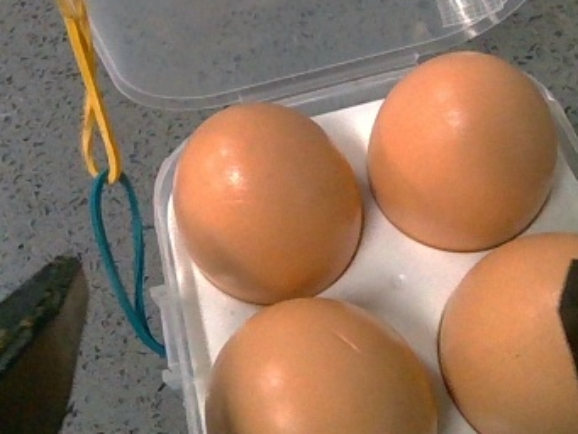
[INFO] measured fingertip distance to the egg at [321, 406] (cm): 3
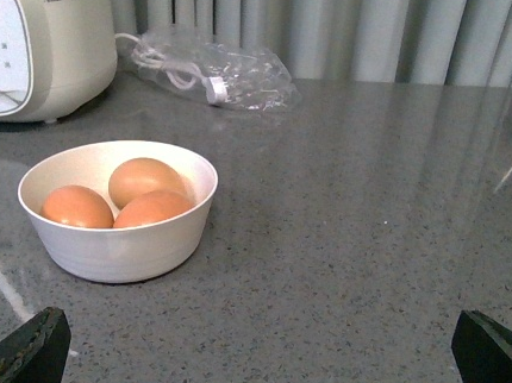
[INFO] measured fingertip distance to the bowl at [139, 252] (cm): 16
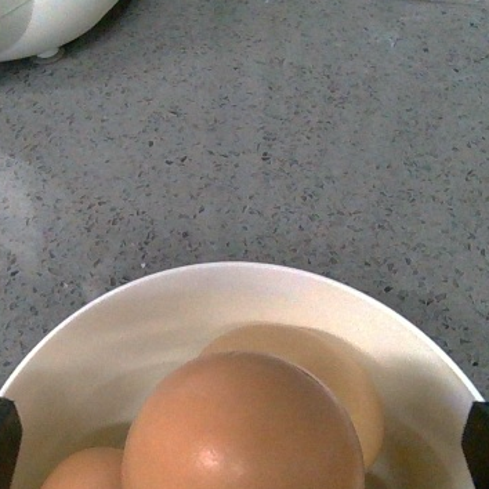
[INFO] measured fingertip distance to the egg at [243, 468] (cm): 2
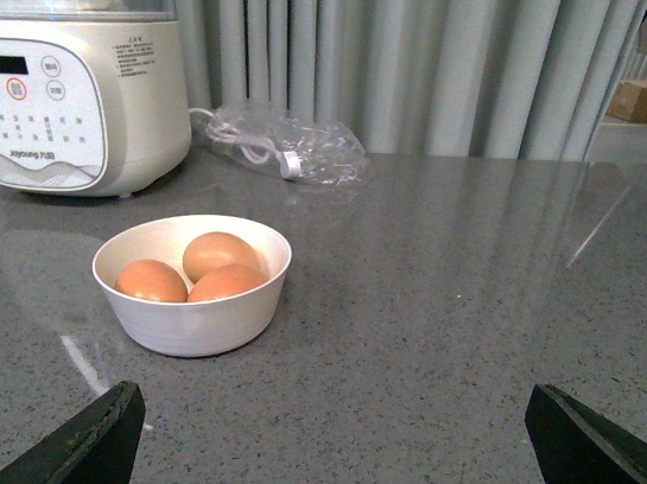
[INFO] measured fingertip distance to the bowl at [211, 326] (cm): 16
